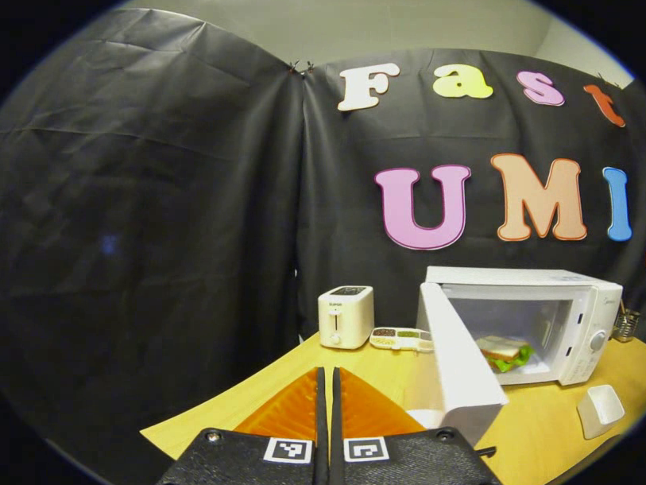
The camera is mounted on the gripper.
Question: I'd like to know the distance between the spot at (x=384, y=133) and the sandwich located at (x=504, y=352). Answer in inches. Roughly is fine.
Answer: around 33 in

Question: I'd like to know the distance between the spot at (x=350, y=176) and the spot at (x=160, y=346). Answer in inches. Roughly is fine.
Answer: around 33 in

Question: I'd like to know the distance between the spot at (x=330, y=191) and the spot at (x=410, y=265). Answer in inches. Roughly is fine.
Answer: around 16 in

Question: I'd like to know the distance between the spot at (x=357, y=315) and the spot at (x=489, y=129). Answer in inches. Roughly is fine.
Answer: around 31 in

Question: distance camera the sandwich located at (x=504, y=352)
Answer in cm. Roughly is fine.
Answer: around 34 cm

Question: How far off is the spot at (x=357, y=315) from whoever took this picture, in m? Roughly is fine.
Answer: around 0.64 m

